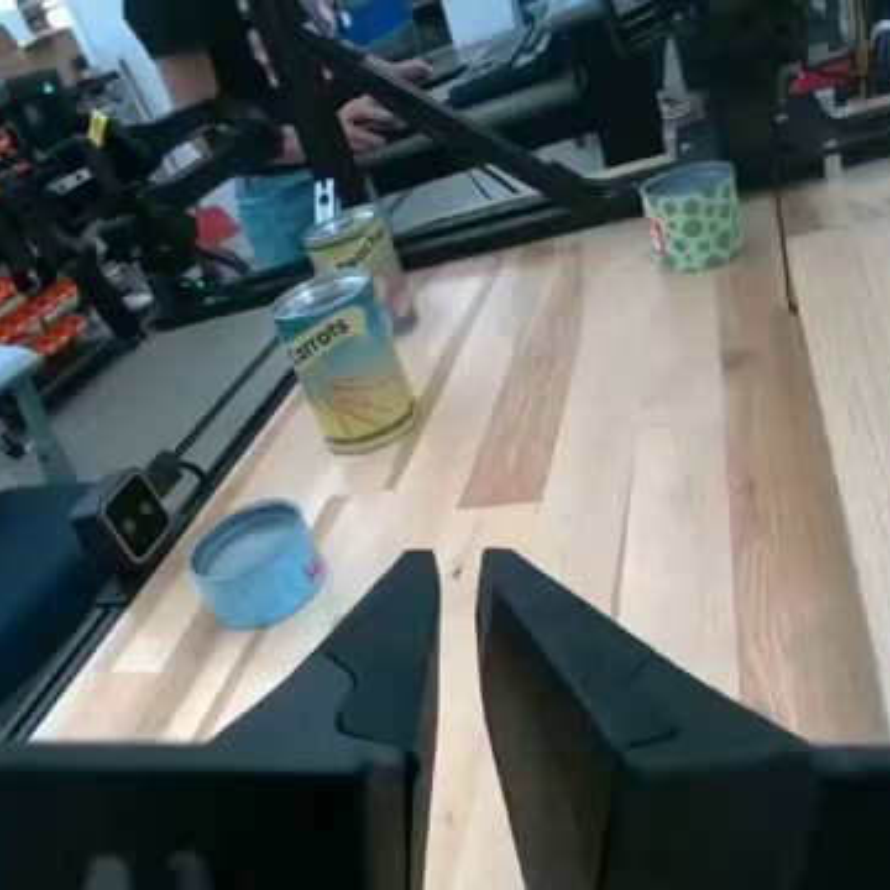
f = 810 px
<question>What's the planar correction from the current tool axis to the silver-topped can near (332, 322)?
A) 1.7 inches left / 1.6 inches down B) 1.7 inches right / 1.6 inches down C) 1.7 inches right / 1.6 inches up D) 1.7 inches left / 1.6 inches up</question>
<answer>A) 1.7 inches left / 1.6 inches down</answer>
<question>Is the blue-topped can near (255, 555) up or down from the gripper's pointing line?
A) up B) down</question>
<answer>B) down</answer>
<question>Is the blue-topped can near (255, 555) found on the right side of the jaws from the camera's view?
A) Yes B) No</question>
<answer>B) No</answer>
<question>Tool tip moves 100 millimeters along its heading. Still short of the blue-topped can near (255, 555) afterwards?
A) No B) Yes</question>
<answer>B) Yes</answer>
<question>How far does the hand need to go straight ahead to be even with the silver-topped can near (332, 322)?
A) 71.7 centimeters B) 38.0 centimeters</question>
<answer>B) 38.0 centimeters</answer>
